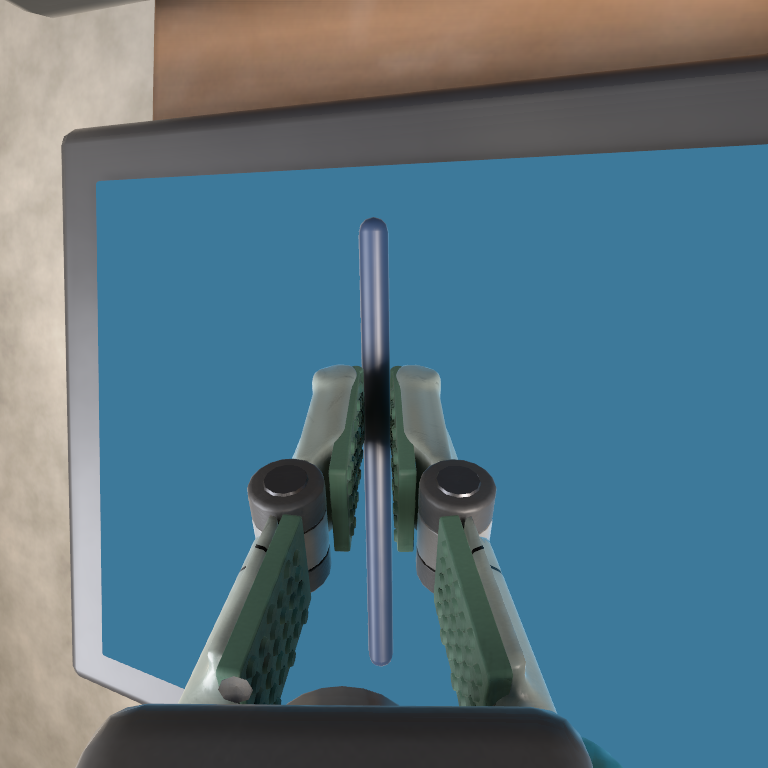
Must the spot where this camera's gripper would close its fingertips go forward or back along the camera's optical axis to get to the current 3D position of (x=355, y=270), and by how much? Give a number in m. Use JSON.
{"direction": "forward", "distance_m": 0.035}

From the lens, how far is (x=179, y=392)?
20.5 centimetres

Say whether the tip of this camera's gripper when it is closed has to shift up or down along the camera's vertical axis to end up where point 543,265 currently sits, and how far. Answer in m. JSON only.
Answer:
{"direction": "up", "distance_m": 0.046}

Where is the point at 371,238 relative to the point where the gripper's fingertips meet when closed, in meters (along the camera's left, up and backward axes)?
(0.001, 0.051, 0.000)

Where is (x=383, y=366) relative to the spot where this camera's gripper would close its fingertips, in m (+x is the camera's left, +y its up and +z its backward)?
(-0.002, 0.018, -0.009)

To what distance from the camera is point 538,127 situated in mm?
149

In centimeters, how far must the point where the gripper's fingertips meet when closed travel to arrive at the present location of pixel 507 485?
4.9

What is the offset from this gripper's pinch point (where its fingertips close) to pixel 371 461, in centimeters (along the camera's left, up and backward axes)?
(0.2, -1.0, -1.5)

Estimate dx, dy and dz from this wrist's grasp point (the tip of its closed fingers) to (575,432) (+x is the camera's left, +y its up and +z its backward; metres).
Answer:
(-0.057, -0.001, -0.013)

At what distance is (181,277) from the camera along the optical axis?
198mm

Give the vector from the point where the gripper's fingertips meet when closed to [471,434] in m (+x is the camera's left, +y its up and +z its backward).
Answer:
(-0.029, -0.003, -0.025)

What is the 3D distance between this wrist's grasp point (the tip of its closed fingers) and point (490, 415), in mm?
41

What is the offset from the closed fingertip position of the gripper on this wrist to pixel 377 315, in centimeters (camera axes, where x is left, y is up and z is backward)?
(0.0, 3.1, -0.5)

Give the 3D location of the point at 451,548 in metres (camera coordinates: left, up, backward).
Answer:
(-0.011, -0.028, -0.088)

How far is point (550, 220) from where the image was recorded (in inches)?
5.75

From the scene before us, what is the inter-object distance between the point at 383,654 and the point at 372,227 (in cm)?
13.1

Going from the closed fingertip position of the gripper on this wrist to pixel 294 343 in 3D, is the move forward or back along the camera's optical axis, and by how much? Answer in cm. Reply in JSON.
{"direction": "forward", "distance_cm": 4.6}

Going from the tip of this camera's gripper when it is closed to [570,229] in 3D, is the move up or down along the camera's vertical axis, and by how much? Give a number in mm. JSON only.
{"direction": "up", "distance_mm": 56}
